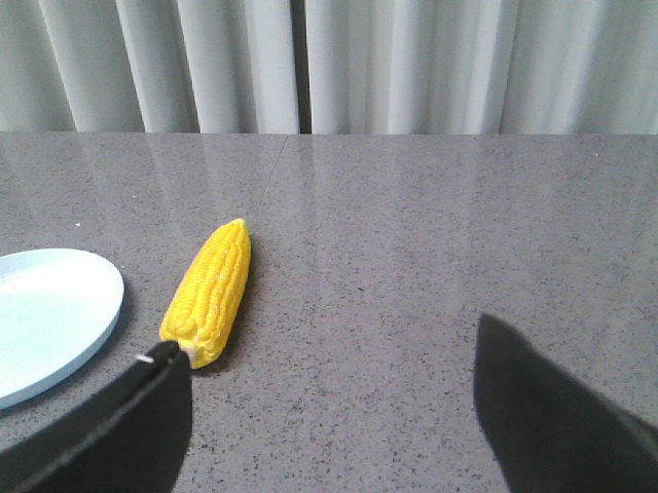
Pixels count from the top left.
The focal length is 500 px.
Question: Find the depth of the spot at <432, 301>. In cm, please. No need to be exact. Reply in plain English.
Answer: The spot at <432, 301> appears at a camera distance of 43 cm.

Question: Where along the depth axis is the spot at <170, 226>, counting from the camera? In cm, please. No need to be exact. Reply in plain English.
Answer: Looking through the camera, the spot at <170, 226> is about 55 cm away.

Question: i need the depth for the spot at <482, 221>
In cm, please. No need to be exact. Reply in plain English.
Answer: From the lens, the spot at <482, 221> is about 54 cm away.

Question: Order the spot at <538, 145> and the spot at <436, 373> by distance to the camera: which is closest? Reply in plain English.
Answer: Of the spot at <538, 145> and the spot at <436, 373>, the one in front from the camera's view is the spot at <436, 373>.

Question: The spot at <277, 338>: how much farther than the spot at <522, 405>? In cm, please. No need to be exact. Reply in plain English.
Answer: From the viewpoint, the spot at <277, 338> is farther than the spot at <522, 405> by approximately 31 cm.

